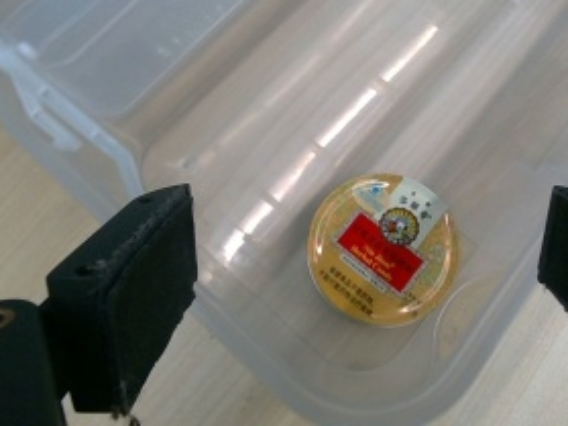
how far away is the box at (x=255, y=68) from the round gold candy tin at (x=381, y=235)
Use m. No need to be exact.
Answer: roughly 0.13 m
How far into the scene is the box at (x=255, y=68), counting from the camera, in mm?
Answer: Approximately 265 mm.
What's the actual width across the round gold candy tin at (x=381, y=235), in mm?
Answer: Looks like 68 mm.
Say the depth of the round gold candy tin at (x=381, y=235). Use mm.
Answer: It's about 202 mm away.
